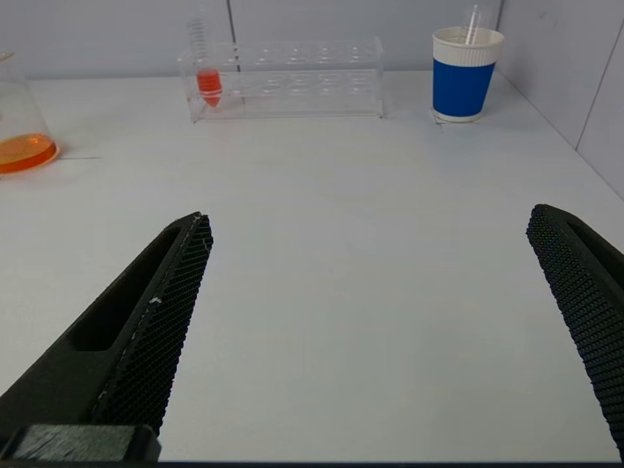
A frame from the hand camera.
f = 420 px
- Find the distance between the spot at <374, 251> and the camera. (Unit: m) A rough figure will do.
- 0.33 m from the camera.
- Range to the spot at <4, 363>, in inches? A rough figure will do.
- I'd say 10 in.
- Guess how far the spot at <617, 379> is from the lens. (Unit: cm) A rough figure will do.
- Estimated at 8 cm.
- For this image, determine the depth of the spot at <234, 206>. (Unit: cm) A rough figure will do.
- Approximately 38 cm.
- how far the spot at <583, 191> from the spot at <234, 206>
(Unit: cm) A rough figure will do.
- It's about 32 cm.
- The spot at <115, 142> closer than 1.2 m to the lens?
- Yes
